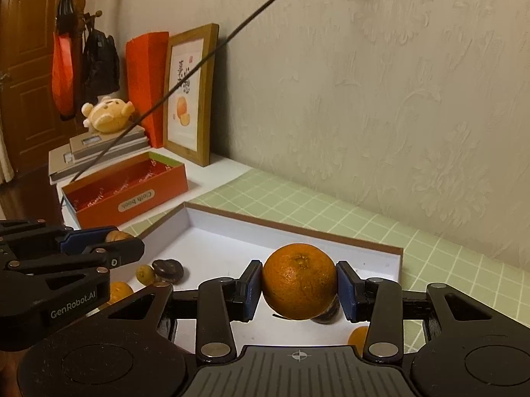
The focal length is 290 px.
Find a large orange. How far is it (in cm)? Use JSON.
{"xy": [299, 280], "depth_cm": 11.9}
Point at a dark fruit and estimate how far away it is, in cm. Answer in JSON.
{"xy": [168, 270], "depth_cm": 32.1}
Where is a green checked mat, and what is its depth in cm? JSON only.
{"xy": [472, 263], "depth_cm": 35.7}
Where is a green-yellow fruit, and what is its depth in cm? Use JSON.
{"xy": [145, 274], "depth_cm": 31.7}
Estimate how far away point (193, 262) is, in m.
0.369
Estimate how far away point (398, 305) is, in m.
0.080
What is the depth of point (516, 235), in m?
0.347
